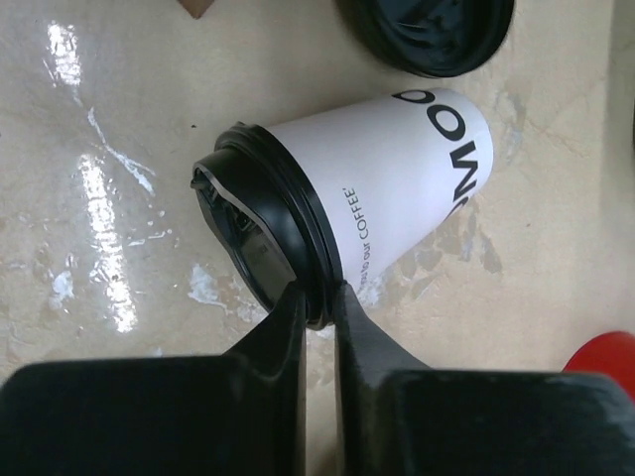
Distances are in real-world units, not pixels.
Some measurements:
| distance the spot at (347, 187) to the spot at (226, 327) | 128mm |
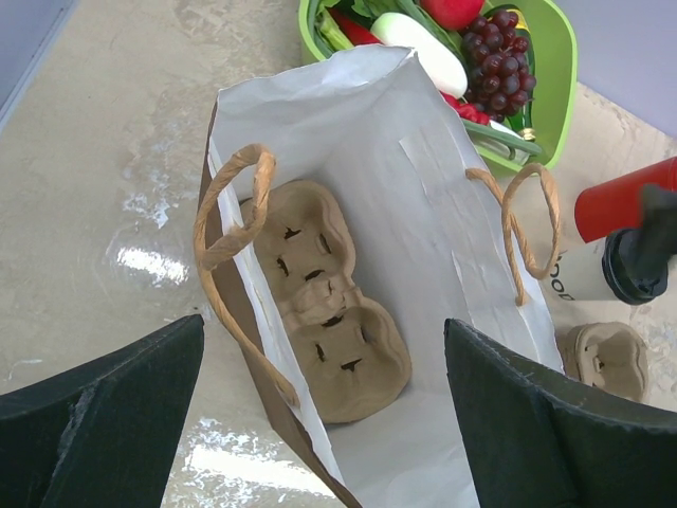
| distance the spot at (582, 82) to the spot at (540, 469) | 762mm |
